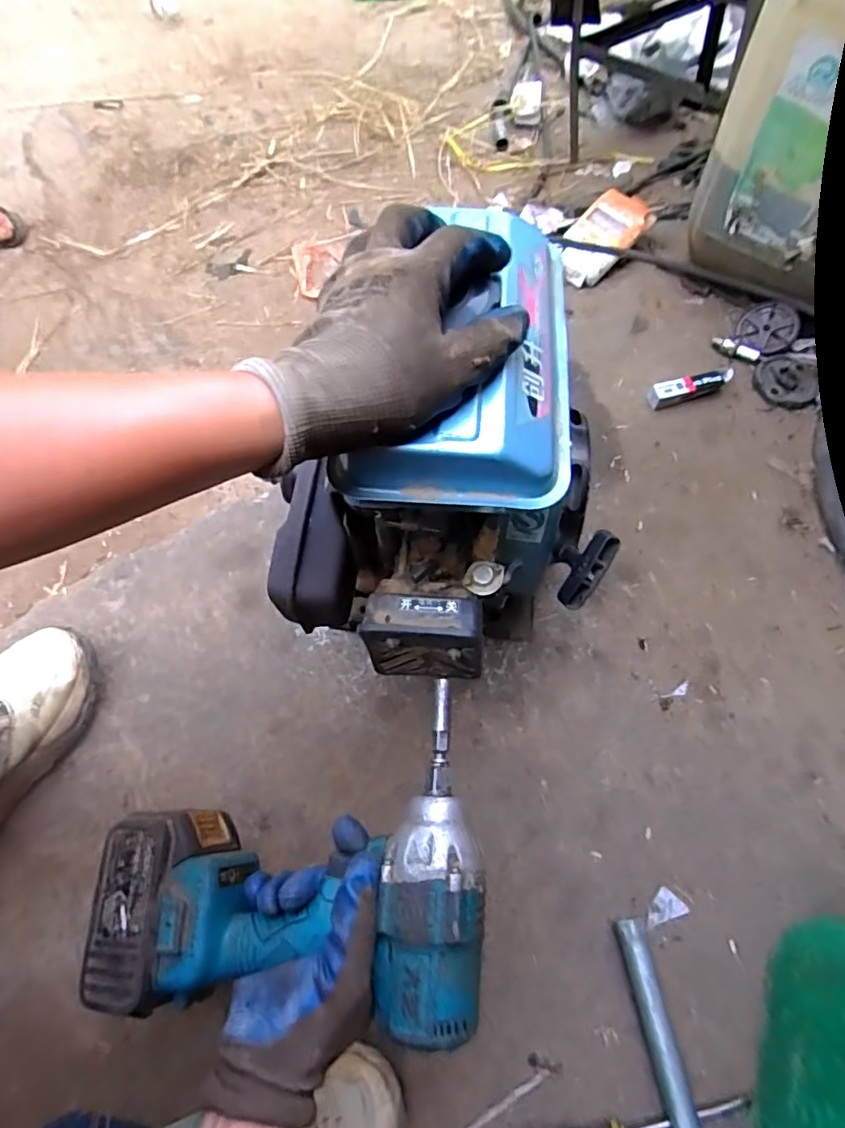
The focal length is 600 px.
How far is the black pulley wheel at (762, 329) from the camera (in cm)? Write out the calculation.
Opposite edges: (743, 314), (795, 342)
Real size ≈ 7.4 cm
Size in pixels = sqrt((795 - 743)^2 + (342 - 314)^2) = 59 px
Distance = focal length * real size / size in pixels = 600 * 7.4 / 59 = 75.3 cm
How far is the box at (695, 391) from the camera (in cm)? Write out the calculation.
Opposite edges: (647, 398), (733, 376)
Real size ≈ 10.7 cm
Size in pixels = sqrt((733 - 647)^2 + (398 - 376)^2) = 89 px
Distance = focal length * real size / size in pixels = 600 * 10.7 / 89 = 72.1 cm
